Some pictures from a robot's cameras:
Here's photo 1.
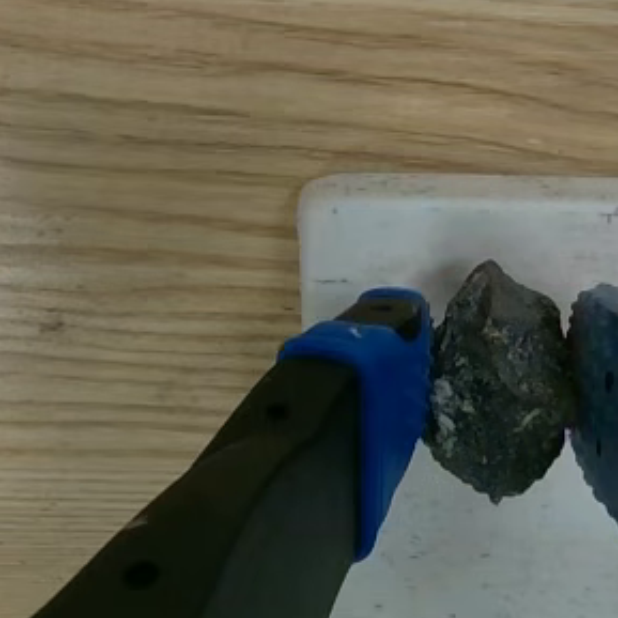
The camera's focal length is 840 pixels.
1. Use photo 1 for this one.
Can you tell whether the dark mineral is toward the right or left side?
Right.
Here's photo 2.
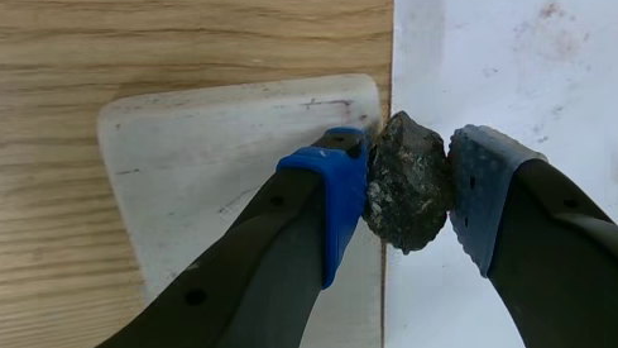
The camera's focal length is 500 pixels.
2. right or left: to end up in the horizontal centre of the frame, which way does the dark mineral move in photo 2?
Left.
